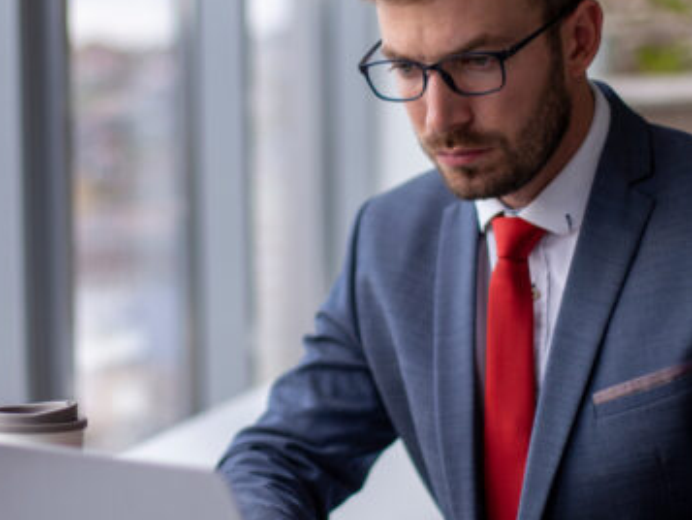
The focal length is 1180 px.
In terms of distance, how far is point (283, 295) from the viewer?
3464 millimetres

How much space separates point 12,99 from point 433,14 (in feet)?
3.17

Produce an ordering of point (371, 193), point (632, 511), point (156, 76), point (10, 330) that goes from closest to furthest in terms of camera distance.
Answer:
point (632, 511) < point (10, 330) < point (156, 76) < point (371, 193)

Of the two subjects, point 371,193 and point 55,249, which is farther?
point 371,193

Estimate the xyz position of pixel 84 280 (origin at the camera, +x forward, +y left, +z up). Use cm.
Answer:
(238, 53, -4)

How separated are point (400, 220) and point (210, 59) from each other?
55.6 inches

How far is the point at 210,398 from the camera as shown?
2.99 meters

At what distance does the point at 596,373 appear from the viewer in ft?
4.52

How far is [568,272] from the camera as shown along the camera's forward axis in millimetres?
1427

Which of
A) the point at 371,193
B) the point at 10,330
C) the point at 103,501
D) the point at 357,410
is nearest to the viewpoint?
the point at 103,501

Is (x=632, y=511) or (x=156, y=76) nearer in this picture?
(x=632, y=511)

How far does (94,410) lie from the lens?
245 centimetres

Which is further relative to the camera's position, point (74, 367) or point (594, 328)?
point (74, 367)

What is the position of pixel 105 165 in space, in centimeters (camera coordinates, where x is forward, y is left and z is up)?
(251, 51, 20)

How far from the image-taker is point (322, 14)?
3.71 metres

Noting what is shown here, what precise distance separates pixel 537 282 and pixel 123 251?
130 centimetres

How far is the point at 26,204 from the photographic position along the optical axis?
2072 mm

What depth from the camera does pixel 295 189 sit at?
3.58m

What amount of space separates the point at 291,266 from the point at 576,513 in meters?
2.19

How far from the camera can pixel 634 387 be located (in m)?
1.35

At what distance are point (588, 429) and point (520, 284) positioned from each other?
0.21 m

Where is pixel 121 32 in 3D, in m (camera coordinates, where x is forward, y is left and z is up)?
(2.55, 0.49, 0.49)

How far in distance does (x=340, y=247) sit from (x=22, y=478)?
2.91 metres
